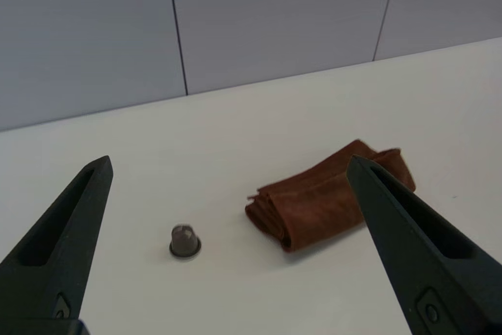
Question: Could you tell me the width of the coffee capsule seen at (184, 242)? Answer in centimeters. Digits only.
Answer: 3.4

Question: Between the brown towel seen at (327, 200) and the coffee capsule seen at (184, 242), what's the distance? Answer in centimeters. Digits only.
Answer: 15.9

